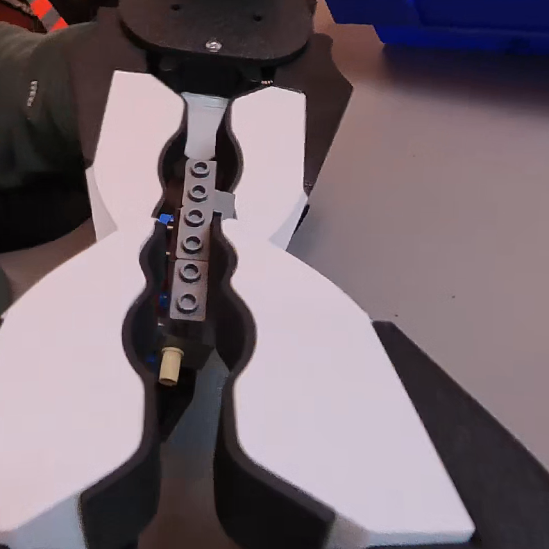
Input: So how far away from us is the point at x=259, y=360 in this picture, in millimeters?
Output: 88mm.
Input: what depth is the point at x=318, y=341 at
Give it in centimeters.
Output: 9.3cm.
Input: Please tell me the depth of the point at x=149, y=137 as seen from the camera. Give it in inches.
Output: 7.0in.
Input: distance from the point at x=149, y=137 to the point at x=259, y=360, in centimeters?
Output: 11.4cm.
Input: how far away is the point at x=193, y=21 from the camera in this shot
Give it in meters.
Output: 0.199m.
